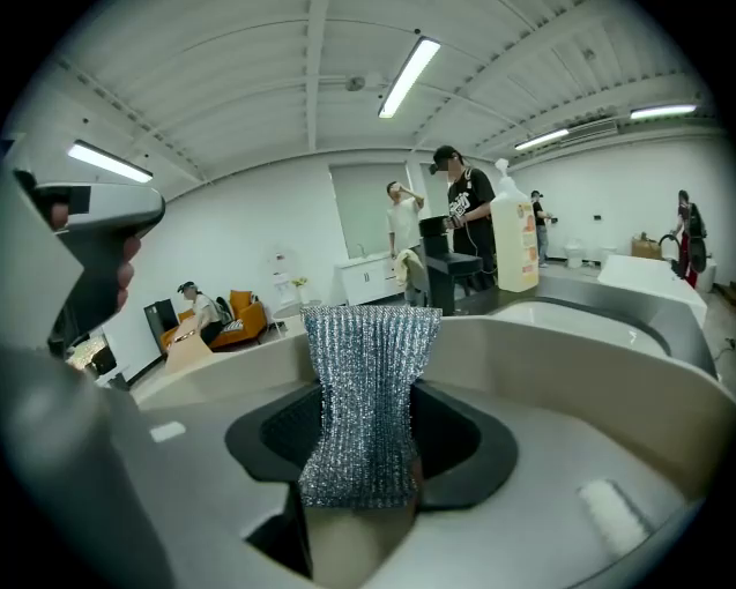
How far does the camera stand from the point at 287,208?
8.086ft

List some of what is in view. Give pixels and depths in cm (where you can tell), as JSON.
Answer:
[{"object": "silver mesh scrubber", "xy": [366, 392]}, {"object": "soap bottle", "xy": [518, 236], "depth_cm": 28.6}]

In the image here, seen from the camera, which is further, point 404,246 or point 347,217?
point 347,217

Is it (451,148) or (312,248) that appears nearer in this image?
(451,148)

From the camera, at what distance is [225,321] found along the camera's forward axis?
205.7cm

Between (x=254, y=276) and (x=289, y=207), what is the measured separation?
123.8cm

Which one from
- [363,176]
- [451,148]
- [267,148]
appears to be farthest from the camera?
[363,176]

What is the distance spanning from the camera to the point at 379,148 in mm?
2621

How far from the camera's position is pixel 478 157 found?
294.6cm

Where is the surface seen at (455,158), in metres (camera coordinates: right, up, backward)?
(0.645, 1.001, -1.007)

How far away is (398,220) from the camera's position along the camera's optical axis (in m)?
1.981

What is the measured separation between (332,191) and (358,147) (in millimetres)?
861

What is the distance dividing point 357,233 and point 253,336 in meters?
2.279

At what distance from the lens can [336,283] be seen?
2.932m

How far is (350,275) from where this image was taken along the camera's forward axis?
2.491m

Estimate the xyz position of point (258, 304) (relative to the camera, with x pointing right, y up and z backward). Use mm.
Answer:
(-1719, -154, -2468)

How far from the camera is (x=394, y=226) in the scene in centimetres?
205.4

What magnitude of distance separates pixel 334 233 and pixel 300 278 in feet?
3.783
